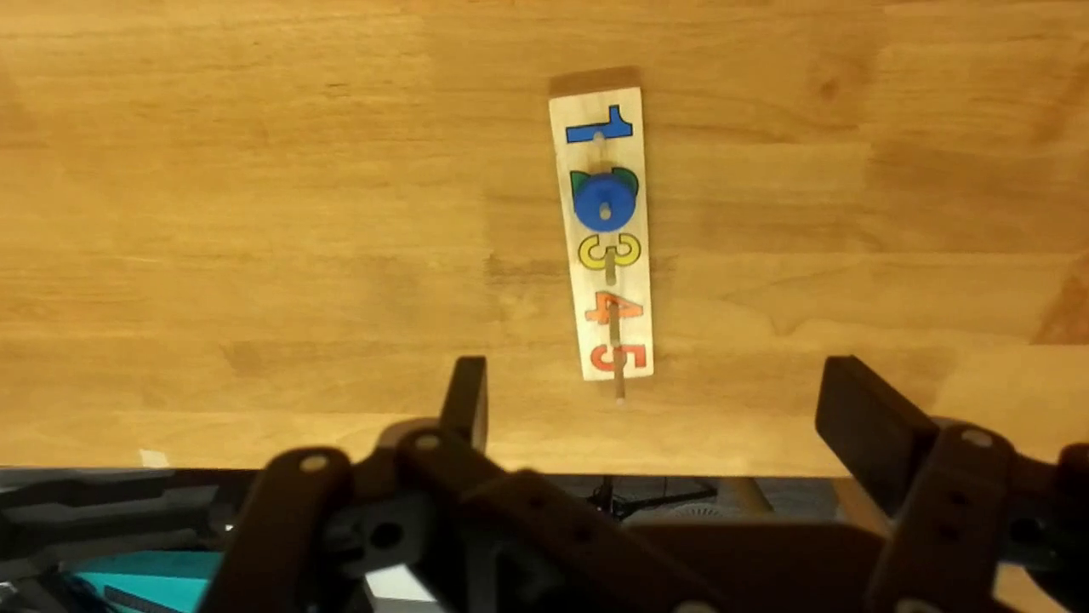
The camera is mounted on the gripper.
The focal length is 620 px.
How wide must the gripper open to fit around the wooden board?
A. 5.4 centimetres
B. 3.3 centimetres
-> A. 5.4 centimetres
Can you measure the table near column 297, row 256 to the wooden board near column 639, row 281?
A. 24.1 centimetres
B. 45.0 centimetres
-> A. 24.1 centimetres
What's the camera's distance to the wooden board?
A. 92.5 centimetres
B. 20.3 centimetres
C. 43.3 centimetres
D. 197.3 centimetres
-> C. 43.3 centimetres
Tell me how far into the scene the table sits, measured from the camera.
A. 378.7 centimetres
B. 44.0 centimetres
C. 184.8 centimetres
D. 90.2 centimetres
-> B. 44.0 centimetres
